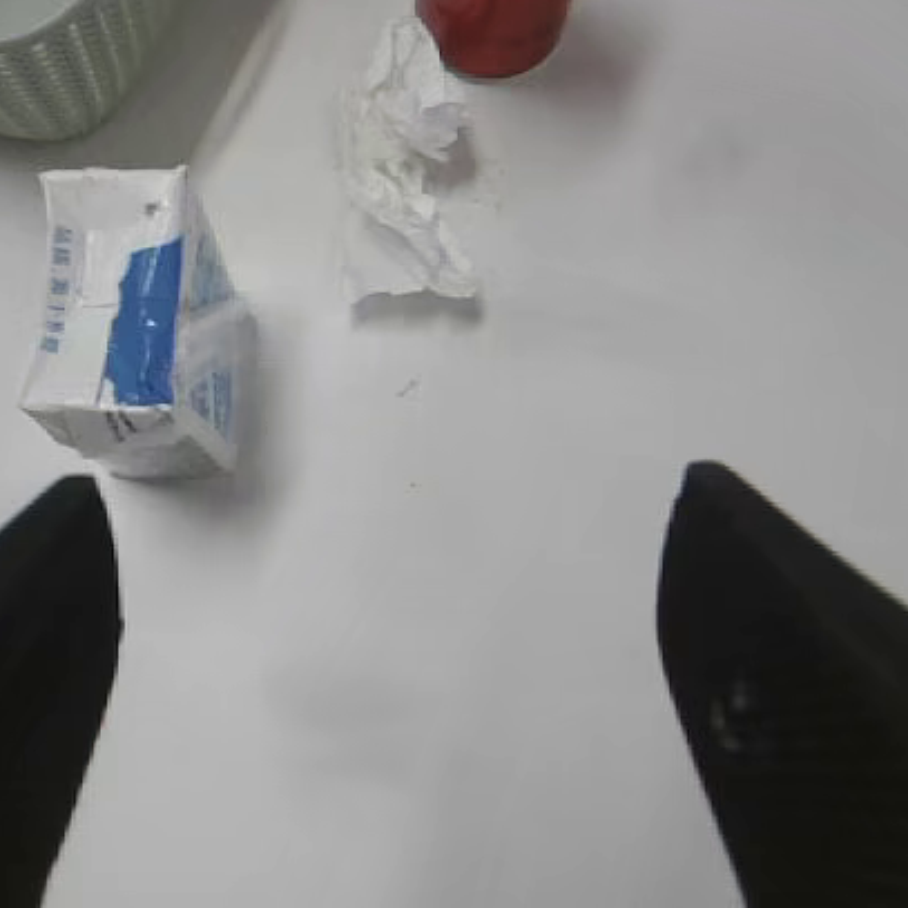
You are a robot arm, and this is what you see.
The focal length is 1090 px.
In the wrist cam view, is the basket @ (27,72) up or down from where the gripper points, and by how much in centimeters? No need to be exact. 1 cm up
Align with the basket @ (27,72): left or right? left
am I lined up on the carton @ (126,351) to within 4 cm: no
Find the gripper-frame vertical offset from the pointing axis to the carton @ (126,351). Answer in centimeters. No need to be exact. 4 cm down
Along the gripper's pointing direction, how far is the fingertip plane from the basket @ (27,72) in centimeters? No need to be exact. 22 cm
